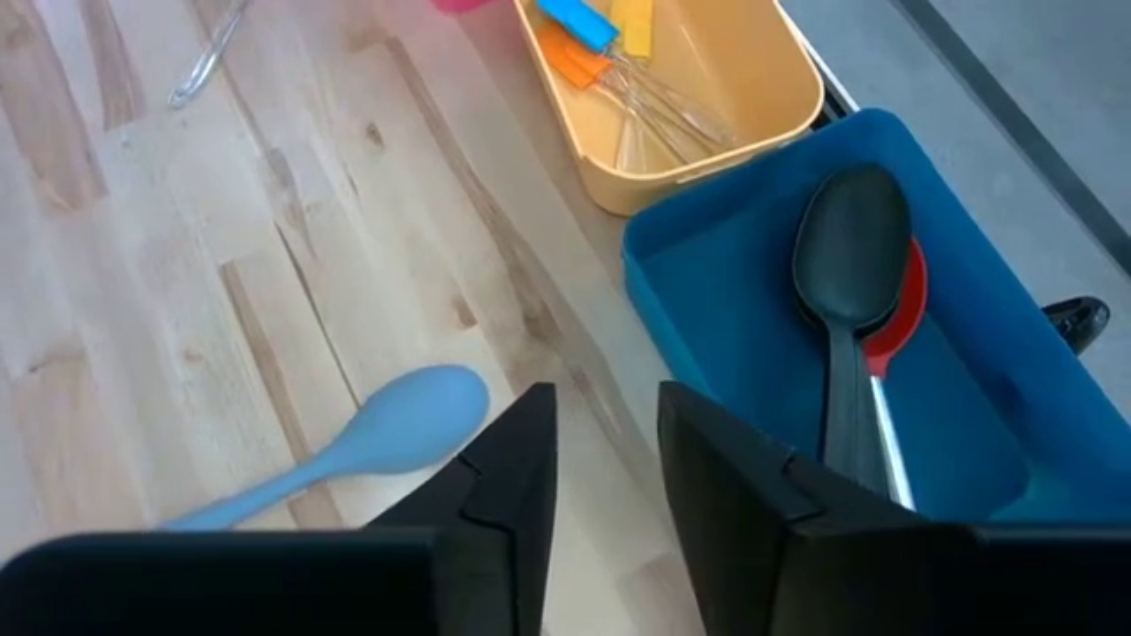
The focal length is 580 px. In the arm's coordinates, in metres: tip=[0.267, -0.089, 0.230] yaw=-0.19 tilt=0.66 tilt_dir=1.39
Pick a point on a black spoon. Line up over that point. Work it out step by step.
Black spoon: pixel (850, 248)
Going straight down, the gripper lands at: (585, 469)
Gap right in the picture ≈ 0.157 m
Gap up in the picture ≈ 0.124 m
Picture right, in the arm's axes = (cos(yaw), sin(yaw)) = (cos(-0.19), sin(-0.19)) = (0.982, -0.189)
Picture up, in the arm's axes = (-sin(yaw), cos(yaw)) = (0.189, 0.982)
Move = gap right × picture right + gap up × picture up = 0.157 × (0.982, -0.189) + 0.124 × (0.189, 0.982) = (0.178, 0.092) m
Target = tip + move = (0.267, -0.089) + (0.178, 0.092) = (0.445, 0.003) m
Length of the move = √(0.178² + 0.092²) = 0.200 m
Lined up before moving (within 0.02 m)? 0.200 ≥ 0.02, so no
